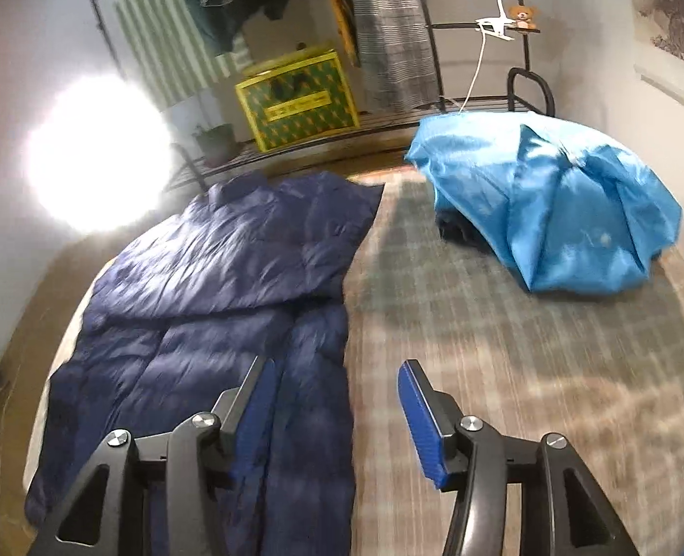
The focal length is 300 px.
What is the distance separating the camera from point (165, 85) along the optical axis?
787 mm

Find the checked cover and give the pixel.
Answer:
(503, 346)

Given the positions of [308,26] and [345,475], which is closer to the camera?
[345,475]

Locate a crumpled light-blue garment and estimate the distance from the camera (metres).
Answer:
[553, 208], 0.238 metres

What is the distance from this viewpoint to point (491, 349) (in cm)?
24.3

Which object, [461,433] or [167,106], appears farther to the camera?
[167,106]

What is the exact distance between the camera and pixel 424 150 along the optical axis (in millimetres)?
319

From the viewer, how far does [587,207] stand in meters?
0.222

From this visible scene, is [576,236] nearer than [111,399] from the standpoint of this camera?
Yes

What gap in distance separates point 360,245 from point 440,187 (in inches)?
4.97

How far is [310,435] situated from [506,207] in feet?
0.893

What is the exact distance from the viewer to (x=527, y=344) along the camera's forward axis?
235mm

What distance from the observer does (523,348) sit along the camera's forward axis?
0.767 feet

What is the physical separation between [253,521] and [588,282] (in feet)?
1.167

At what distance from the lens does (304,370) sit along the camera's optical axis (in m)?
0.249

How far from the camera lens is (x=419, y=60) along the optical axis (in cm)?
66.7

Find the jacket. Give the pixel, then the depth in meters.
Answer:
(212, 297), 0.350 meters

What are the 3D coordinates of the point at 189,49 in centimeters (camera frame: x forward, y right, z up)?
(70.3, -50.5, 76.8)

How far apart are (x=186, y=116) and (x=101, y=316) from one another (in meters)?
0.918

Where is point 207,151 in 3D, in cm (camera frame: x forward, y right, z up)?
(100.2, -50.6, 48.3)
